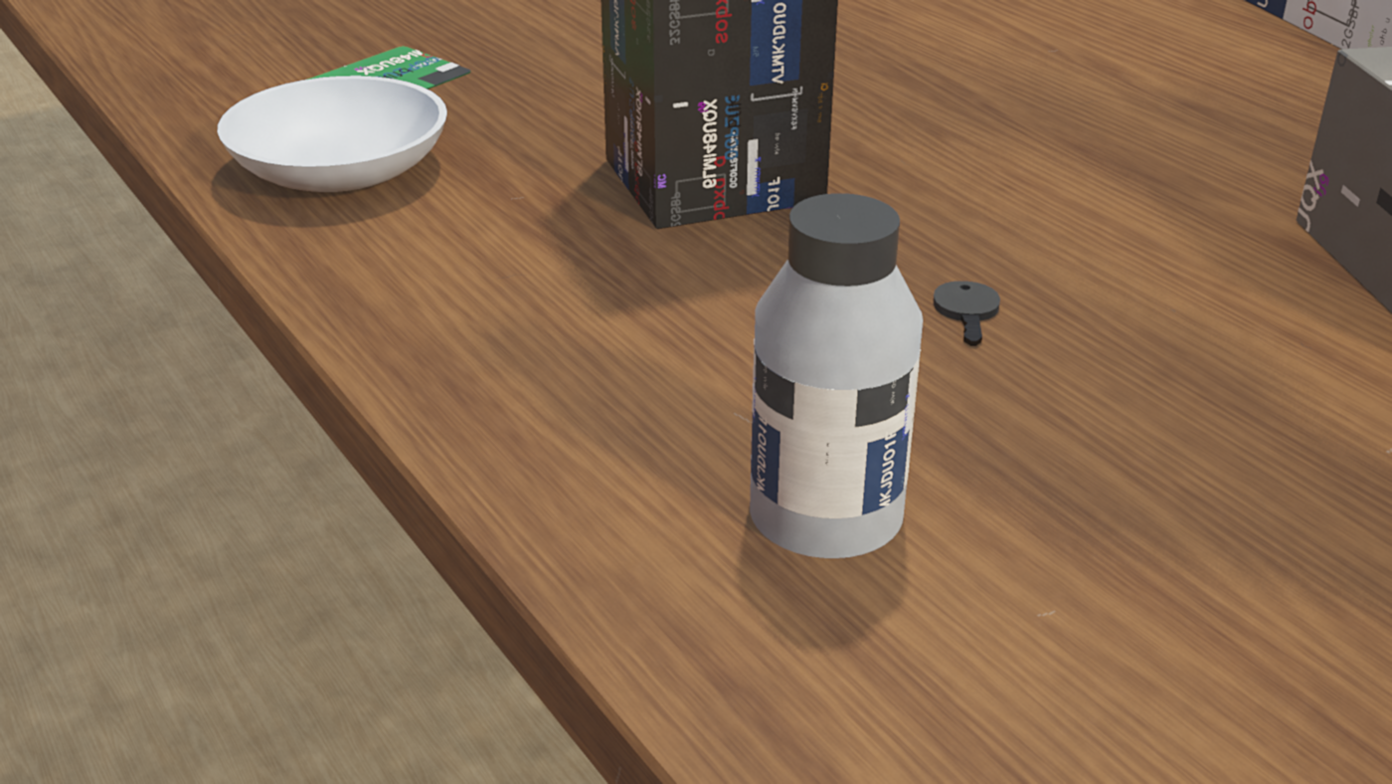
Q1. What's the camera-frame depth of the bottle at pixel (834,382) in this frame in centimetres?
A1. 41.5

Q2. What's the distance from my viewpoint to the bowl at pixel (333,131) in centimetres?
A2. 69.3

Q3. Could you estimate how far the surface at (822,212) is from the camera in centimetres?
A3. 41.6

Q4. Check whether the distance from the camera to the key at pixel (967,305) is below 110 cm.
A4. Yes

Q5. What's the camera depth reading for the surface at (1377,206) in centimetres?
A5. 57.2

